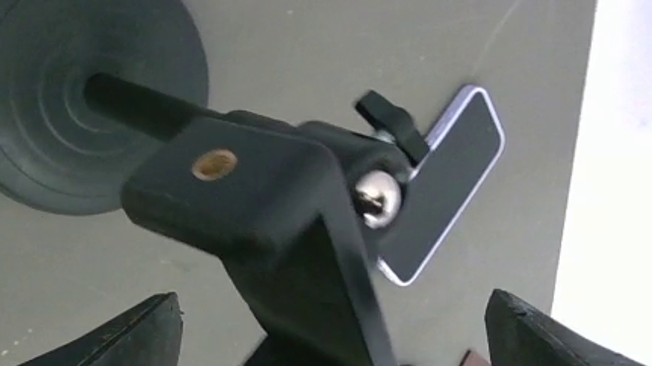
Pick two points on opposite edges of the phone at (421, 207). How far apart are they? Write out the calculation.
Actual size: about 15.5 cm
Edges: (381, 268), (491, 103)
Size in the image = sqrt((491 - 381)^2 + (268 - 103)^2) = 198 px
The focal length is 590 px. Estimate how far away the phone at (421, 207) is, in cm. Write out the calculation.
Distance = focal length * actual size / size in the image = 590 * 15.5 / 198 = 46.2 cm
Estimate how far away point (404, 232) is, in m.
0.431
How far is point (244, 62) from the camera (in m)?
0.306
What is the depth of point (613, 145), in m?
0.608
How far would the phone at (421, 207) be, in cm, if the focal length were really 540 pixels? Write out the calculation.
Distance = focal length * actual size / size in the image = 540 * 15.5 / 198 = 42.3 cm
